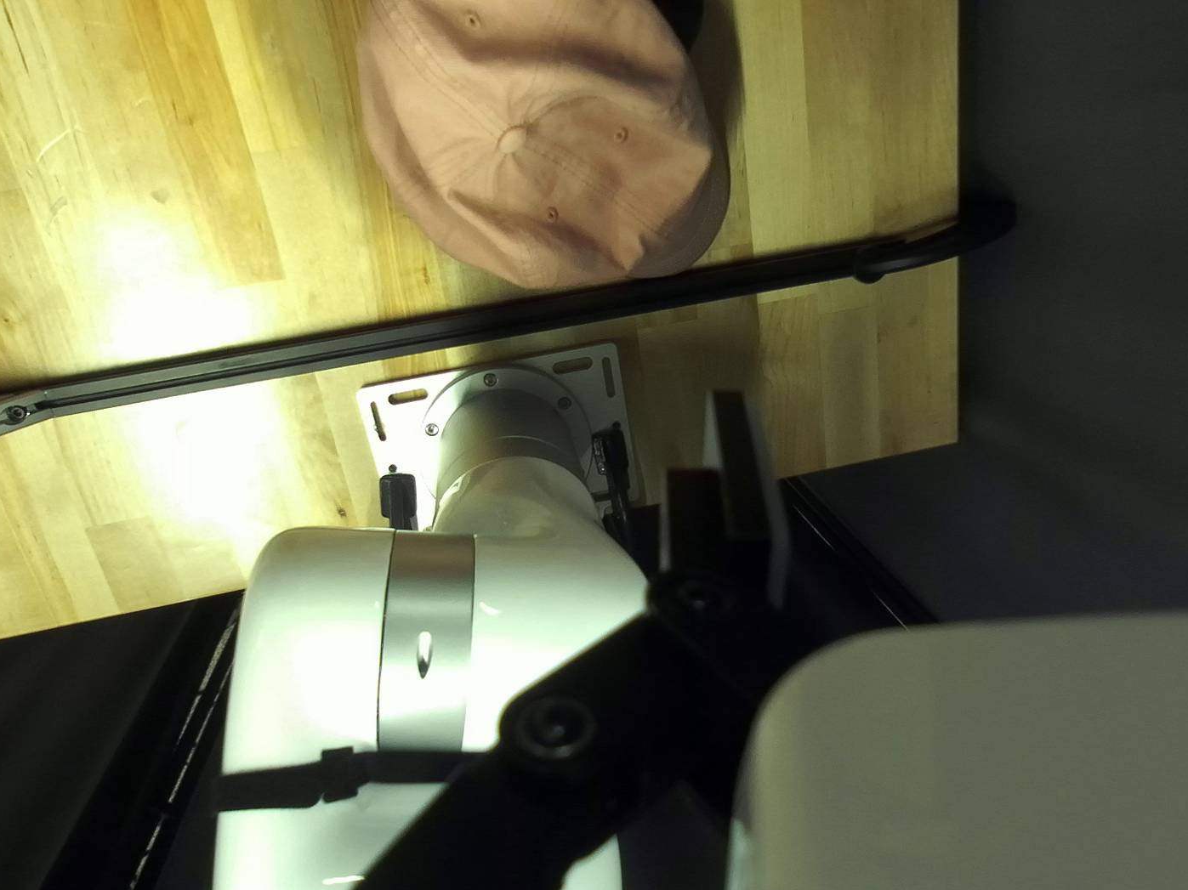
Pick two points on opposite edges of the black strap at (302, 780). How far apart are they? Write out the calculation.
Actual size ≈ 9.7 cm
Edges: (217, 797), (461, 751)
Size in the image = √((461 - 217)² + (797 - 751)²) = 248 px
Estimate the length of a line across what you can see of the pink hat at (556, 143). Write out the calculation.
Actual size ≈ 19.1 cm
Edges: (369, 143), (719, 143)
Size in the image = 719 - 369 = 350 px
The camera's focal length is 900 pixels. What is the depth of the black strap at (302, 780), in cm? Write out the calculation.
Distance = focal length · actual size / size in the image = 900 · 9.7 / 248 = 35.2 cm
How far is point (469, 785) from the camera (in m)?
0.09
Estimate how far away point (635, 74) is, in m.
0.46
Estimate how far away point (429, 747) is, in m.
0.38
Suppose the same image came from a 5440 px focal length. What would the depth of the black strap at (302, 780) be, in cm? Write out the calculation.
Distance = focal length · actual size / size in the image = 5440 · 9.7 / 248 = 212.8 cm
